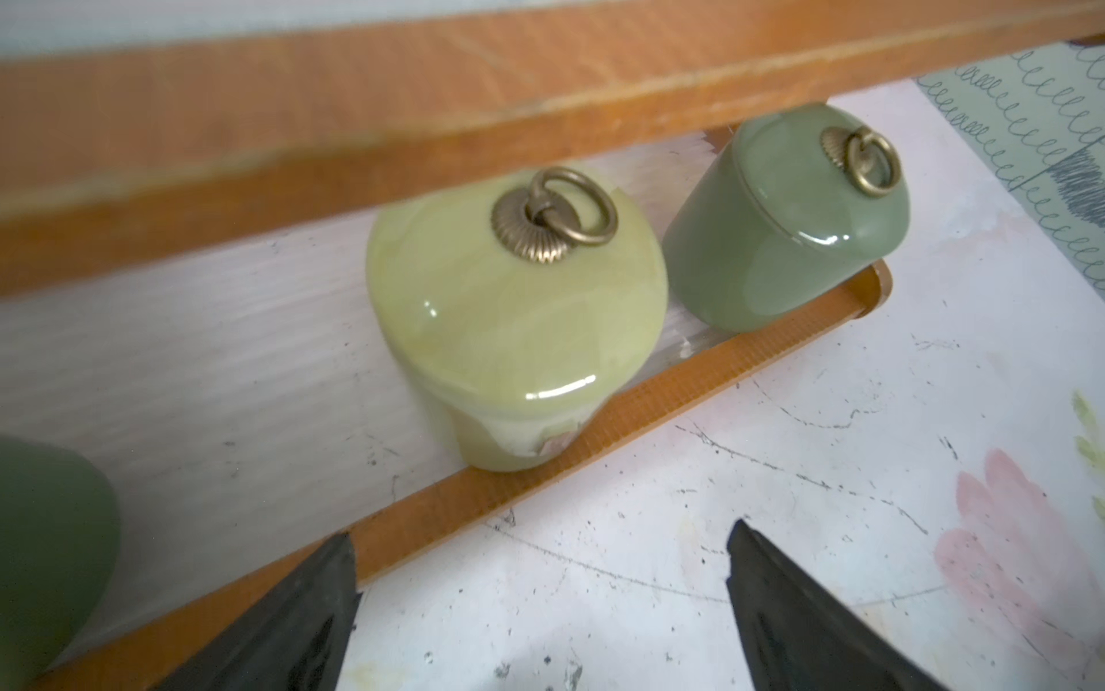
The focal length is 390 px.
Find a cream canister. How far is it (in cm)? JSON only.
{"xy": [514, 311], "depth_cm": 8.7}
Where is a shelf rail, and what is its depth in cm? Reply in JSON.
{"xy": [358, 120], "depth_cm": 3.8}
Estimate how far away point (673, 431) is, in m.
0.206
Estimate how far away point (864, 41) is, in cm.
6.4
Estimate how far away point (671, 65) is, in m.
0.051
